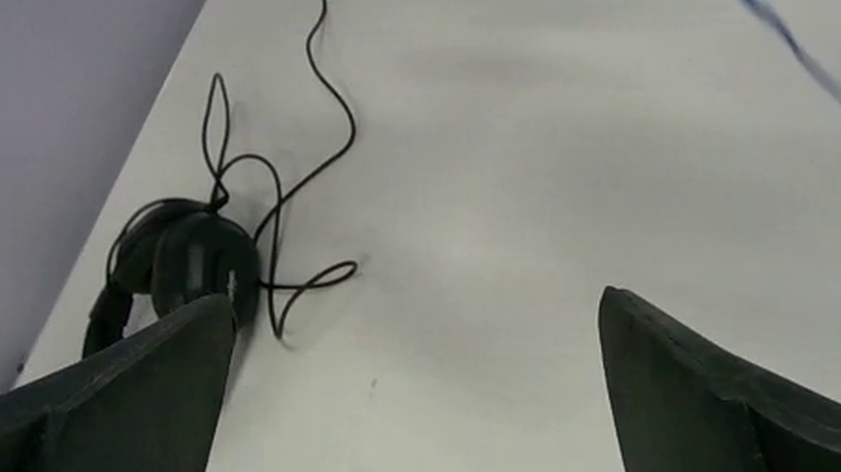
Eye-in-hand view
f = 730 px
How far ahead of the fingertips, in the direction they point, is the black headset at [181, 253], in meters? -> 0.215 meters from the fingertips.
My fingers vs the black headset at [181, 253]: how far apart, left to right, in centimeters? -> It's 16.9 centimeters left.
